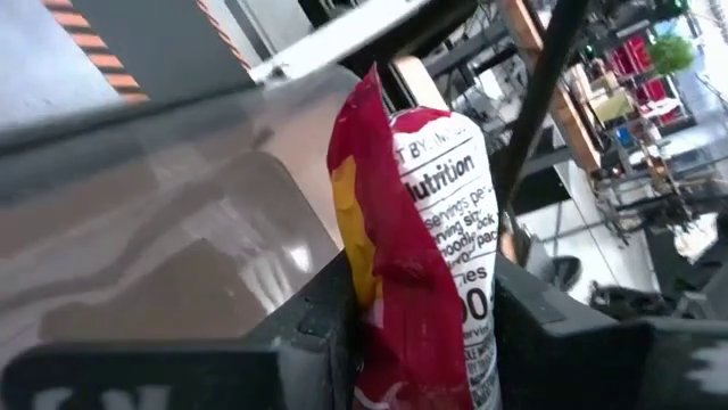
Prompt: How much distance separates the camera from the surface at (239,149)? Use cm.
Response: Around 23.8cm.

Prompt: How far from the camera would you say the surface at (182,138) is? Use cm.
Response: Roughly 21.1cm.

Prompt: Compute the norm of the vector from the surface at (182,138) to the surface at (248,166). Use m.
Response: Roughly 0.043m in a straight line.

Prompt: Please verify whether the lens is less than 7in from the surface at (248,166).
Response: no

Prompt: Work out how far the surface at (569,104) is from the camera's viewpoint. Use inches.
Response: Roughly 51.4in.

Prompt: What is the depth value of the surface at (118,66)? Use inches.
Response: Around 7.8in.

